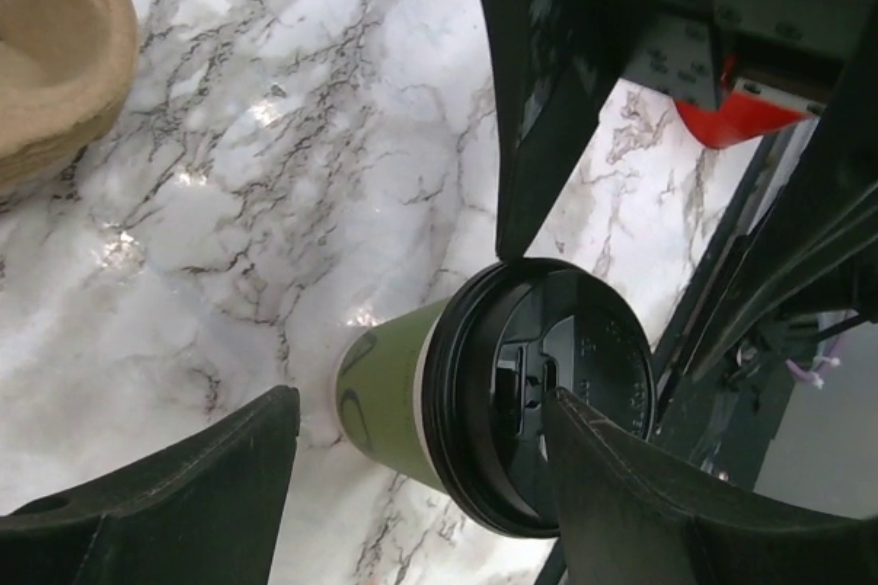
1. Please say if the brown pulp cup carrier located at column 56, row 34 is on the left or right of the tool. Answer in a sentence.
Relative to the end effector, the brown pulp cup carrier located at column 56, row 34 falls on the left.
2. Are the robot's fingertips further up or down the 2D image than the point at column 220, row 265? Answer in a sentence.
The robot's fingertips are further down in the 2D image.
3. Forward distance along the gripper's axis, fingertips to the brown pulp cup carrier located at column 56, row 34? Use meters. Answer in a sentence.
Moving straight along its axis, the tool tip reaches the level of the brown pulp cup carrier located at column 56, row 34 after 0.095m.
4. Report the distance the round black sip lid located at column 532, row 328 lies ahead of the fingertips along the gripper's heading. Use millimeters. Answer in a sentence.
The approach-axis offset between the TCP and the round black sip lid located at column 532, row 328 is 25mm.
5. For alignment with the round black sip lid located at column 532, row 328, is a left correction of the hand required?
No
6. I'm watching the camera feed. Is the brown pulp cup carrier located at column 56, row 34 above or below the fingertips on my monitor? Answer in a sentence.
In the 2D image, the brown pulp cup carrier located at column 56, row 34 is above the fingertips.
